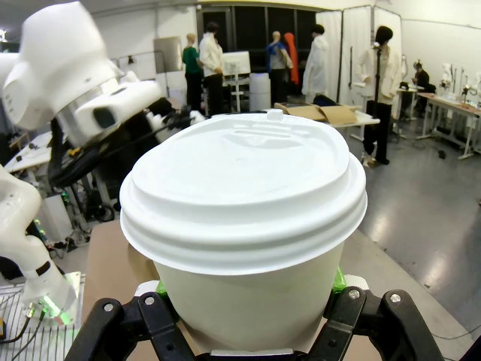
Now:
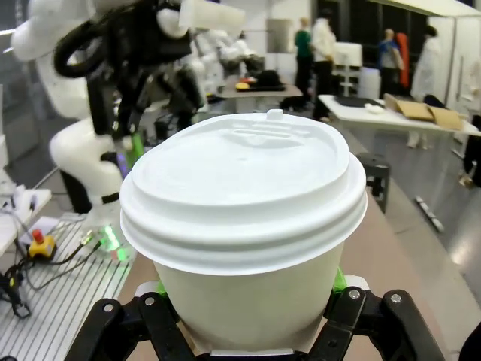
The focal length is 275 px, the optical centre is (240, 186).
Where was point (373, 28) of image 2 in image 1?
[260, 32]
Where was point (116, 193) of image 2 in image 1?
[45, 264]
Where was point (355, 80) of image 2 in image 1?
[245, 87]
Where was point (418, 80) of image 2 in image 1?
[309, 77]
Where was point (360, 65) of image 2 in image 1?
[249, 71]
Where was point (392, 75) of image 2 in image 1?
[282, 75]
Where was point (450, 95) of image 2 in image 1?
[342, 85]
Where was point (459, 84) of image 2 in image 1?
[350, 74]
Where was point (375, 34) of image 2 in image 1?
[262, 38]
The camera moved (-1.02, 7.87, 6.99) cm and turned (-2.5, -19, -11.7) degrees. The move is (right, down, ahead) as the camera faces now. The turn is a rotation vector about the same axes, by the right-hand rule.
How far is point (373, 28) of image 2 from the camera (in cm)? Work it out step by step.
Same point in image 1: (260, 32)
Lens distortion: too large to triangulate
Estimated depth ≈ 520.6 cm
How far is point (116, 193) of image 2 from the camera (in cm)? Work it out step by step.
Same point in image 1: (45, 264)
Lens distortion: too large to triangulate
Estimated depth ≈ 71.8 cm
